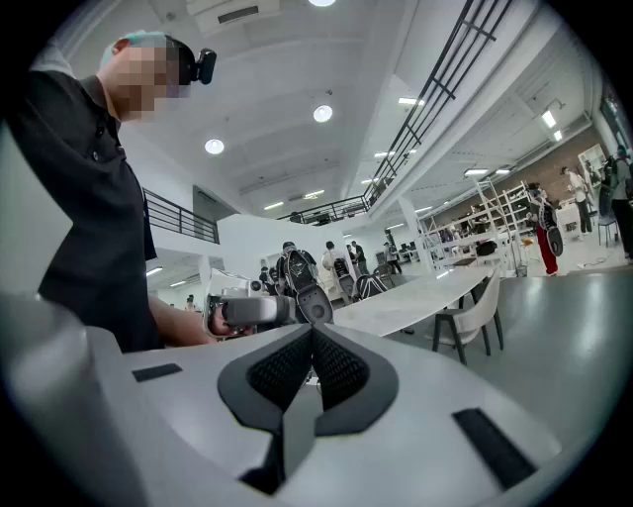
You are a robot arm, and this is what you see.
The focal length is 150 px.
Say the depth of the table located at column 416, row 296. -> Approx. 0.87 m
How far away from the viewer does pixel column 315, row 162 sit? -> Approx. 6.41 m
